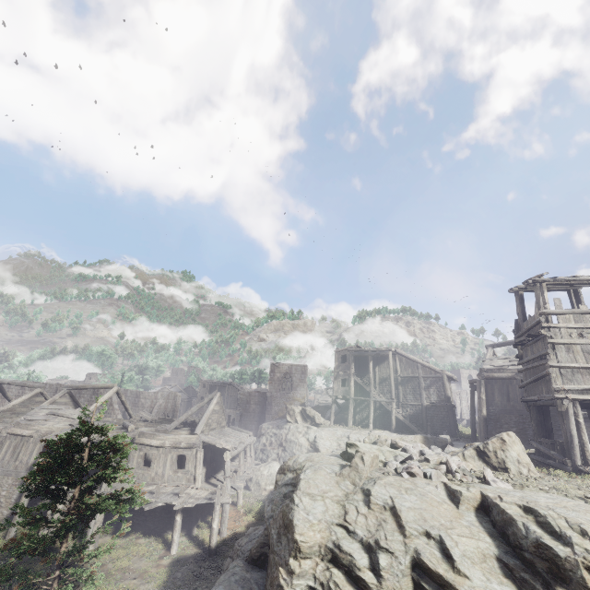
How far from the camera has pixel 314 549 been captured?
7367 mm

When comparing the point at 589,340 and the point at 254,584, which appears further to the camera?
the point at 589,340

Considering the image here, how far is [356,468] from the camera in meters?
9.01

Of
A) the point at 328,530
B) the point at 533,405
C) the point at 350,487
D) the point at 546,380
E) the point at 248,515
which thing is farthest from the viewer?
the point at 248,515

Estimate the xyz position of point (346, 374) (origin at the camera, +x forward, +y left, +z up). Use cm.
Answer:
(3509, -609, -949)

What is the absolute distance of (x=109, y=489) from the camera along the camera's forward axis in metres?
17.8

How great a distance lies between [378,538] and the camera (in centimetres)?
702

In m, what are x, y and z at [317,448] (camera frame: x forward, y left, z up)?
(27.20, -2.08, -14.15)

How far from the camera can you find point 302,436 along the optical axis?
29203 mm

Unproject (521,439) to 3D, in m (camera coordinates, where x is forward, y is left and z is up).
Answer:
(20.33, -15.60, -9.94)

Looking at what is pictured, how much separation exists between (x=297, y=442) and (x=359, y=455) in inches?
862

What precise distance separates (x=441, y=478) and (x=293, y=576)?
15.6ft

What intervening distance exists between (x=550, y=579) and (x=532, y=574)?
1.17ft

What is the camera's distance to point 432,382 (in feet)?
104

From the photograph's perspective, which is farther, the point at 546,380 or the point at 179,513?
the point at 179,513

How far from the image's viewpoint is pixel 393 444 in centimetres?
1246

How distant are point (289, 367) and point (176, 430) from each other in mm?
25526

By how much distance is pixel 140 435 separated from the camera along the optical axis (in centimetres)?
2098

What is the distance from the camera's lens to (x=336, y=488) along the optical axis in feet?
28.3

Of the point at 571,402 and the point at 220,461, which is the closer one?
the point at 571,402

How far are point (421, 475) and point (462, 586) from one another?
287 cm

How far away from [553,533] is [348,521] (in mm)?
4386

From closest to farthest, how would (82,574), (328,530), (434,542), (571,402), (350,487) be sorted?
(434,542)
(328,530)
(350,487)
(82,574)
(571,402)
